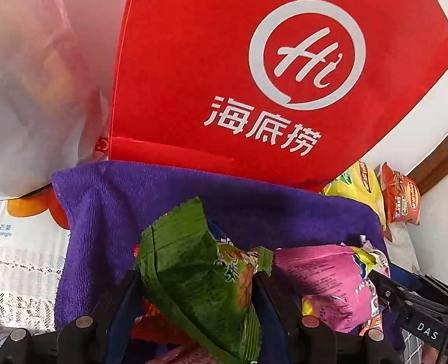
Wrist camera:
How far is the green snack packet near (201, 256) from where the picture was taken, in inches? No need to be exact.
3in
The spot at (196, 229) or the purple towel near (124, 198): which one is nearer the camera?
the spot at (196, 229)
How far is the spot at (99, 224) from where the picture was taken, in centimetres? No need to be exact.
14cm
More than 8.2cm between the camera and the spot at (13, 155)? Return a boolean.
true
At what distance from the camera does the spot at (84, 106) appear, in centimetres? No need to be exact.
16cm
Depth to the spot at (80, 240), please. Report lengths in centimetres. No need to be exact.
13cm
